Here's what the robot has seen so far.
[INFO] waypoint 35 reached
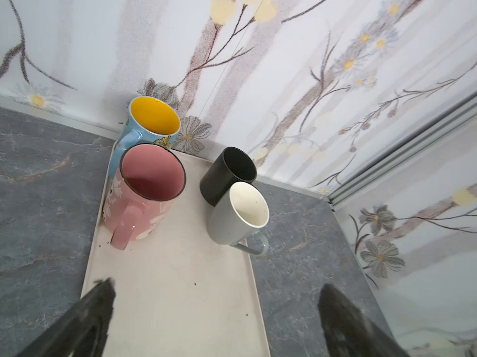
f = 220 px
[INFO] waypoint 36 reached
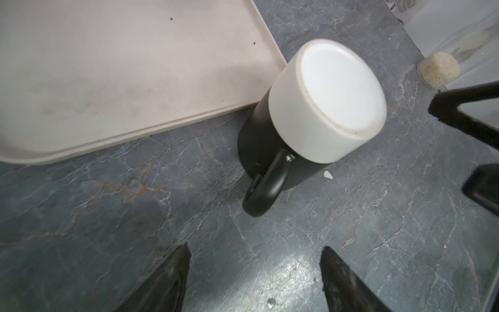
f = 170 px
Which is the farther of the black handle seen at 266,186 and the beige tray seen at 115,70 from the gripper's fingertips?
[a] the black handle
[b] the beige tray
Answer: [b]
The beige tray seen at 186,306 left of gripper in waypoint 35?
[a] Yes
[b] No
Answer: [a]
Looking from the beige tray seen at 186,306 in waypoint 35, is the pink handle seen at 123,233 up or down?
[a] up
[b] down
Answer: [a]
